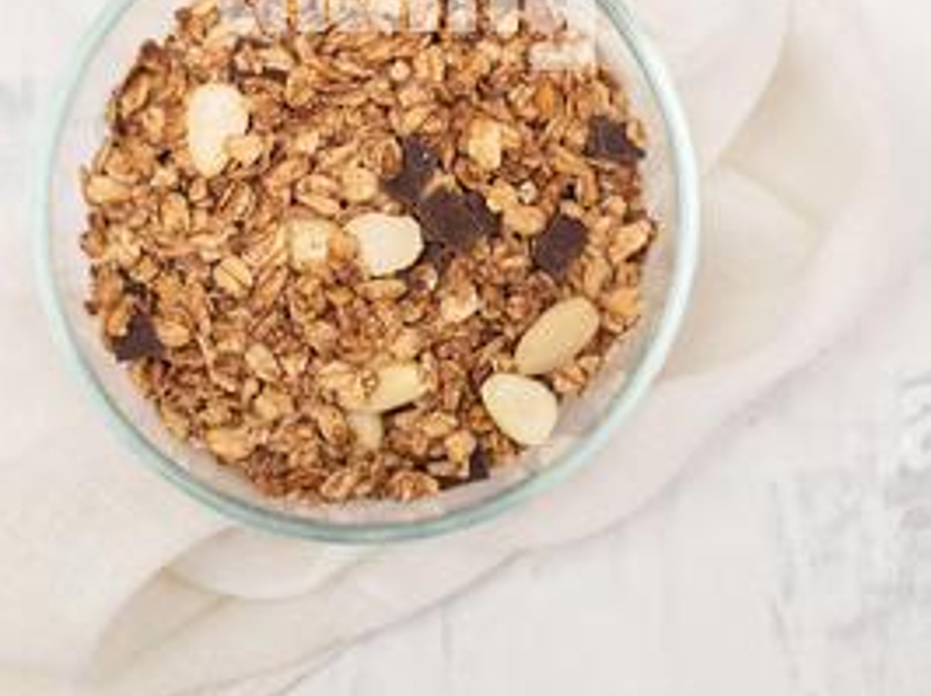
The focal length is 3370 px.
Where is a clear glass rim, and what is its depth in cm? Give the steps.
Pixel: (649, 78)
Edge pixels: (47, 106), (684, 309)
Size in pixels = sqrt((684 - 47)^2 + (309 - 106)^2) = 669 px
Physical size: about 15.8 cm
Distance from the camera = focal length * physical size / size in pixels = 3370 * 15.8 / 669 = 79.6 cm
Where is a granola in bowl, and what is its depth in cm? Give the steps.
Pixel: (369, 222)
Edge pixels: (145, 389), (586, 47)
Size in pixels = sqrt((586 - 145)^2 + (389 - 47)^2) = 558 px
Physical size: about 13.1 cm
Distance from the camera = focal length * physical size / size in pixels = 3370 * 13.1 / 558 = 79.1 cm
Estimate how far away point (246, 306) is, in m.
0.783
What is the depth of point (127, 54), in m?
0.831
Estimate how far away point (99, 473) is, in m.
0.827
